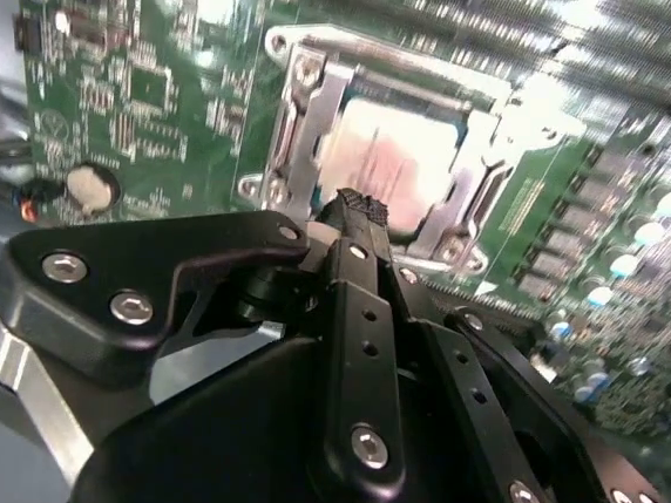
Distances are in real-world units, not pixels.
Compute the norm of the vector from the point at <527, 250> to the point at <264, 358>. Approx. 13.2 cm
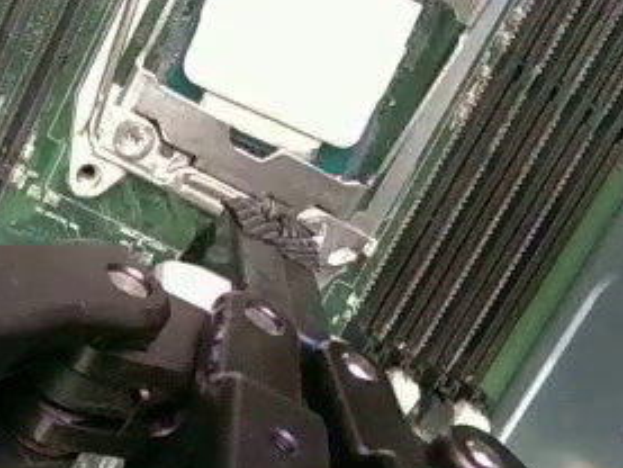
Compute the norm of the vector from the point at <507, 122> to the point at <219, 120>. Approx. 7.0 cm
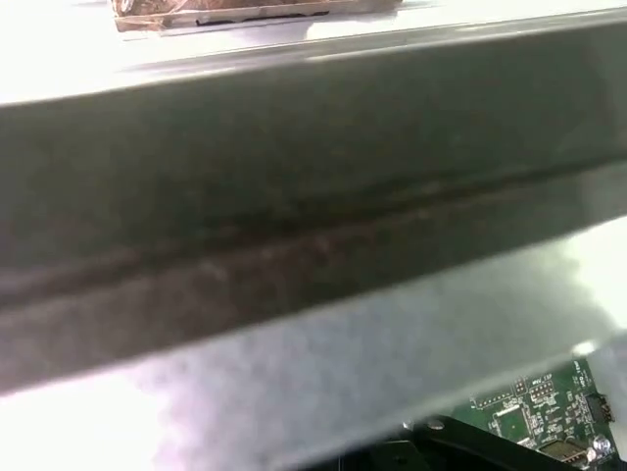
Compute the norm of the vector from the point at <506, 436> to the point at <625, 367>. Approx. 9.2 cm
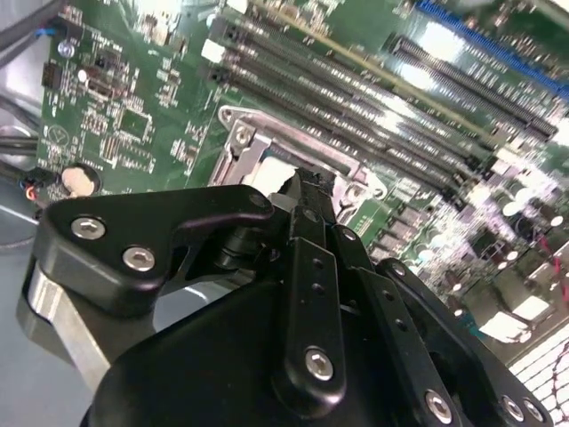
Compute the norm of the vector from the point at <145, 280> to the point at <482, 176>. Approx. 17.0 cm
